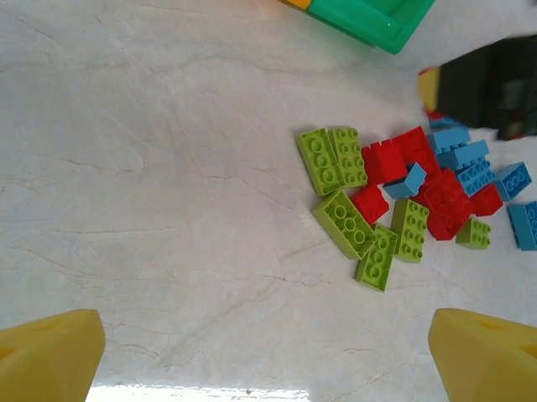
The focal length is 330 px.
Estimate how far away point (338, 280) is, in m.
0.329
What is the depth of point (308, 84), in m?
0.351
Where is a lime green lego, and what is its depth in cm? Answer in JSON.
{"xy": [336, 213], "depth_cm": 32.5}
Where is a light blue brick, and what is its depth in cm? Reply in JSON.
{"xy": [476, 176], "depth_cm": 40.4}
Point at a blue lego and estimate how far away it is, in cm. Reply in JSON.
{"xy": [513, 179], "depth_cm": 43.9}
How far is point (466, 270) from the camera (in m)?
0.405
